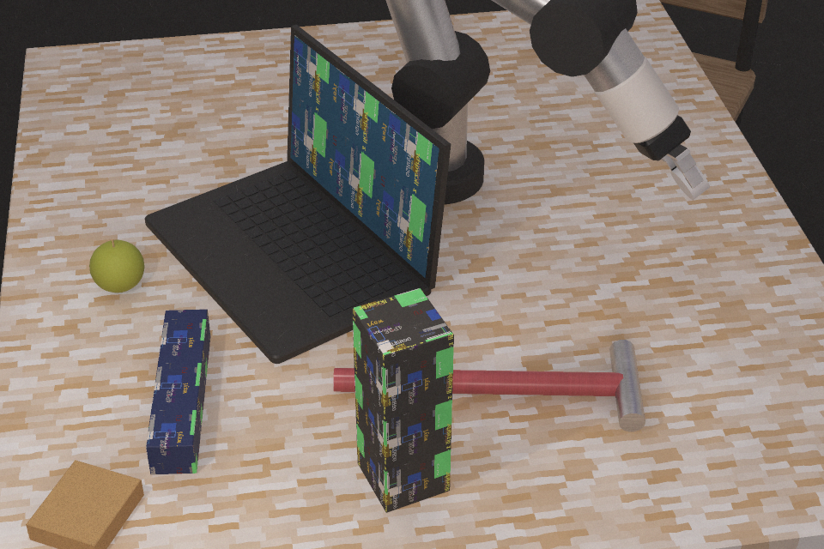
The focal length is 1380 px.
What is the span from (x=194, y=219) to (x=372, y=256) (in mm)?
227

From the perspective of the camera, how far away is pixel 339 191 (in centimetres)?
166.7

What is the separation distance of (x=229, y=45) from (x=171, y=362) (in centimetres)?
71.6

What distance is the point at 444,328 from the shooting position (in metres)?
1.219

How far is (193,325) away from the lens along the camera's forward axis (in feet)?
4.821

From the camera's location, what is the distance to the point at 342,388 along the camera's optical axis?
143.4 cm

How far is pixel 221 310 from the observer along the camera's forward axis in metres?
1.549

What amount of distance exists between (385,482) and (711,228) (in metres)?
0.592

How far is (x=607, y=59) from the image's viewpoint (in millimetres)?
1457

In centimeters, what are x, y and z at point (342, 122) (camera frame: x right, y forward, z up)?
(-8.2, 161.2, 17.8)

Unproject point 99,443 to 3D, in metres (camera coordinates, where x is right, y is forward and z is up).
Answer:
(-0.315, 1.391, -0.171)

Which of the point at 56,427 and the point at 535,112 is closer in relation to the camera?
the point at 56,427

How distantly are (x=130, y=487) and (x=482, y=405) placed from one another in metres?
0.368

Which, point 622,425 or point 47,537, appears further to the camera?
point 622,425

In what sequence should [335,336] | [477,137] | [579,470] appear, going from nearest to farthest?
1. [579,470]
2. [335,336]
3. [477,137]

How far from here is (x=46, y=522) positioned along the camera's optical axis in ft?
4.205

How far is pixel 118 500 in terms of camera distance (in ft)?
4.274
